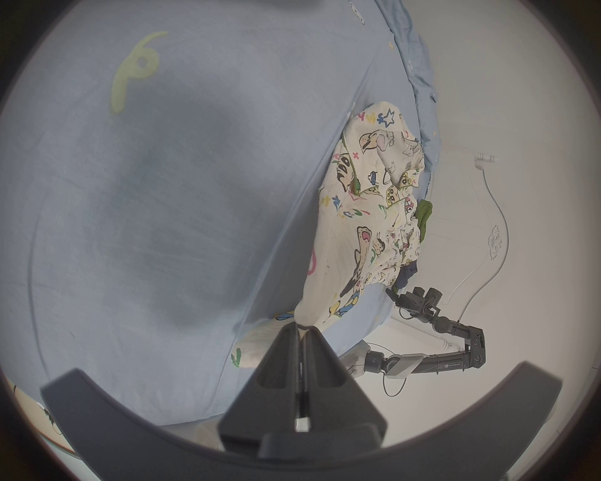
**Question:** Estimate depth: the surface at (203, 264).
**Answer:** approx. 9.1 cm

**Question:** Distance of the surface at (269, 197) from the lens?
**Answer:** approx. 11.4 cm

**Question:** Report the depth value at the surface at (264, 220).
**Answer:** approx. 11.6 cm

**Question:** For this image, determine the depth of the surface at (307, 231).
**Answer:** approx. 15.3 cm

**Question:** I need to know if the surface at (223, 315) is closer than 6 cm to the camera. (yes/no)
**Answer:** no

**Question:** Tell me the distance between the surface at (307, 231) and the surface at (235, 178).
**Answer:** approx. 8.2 cm

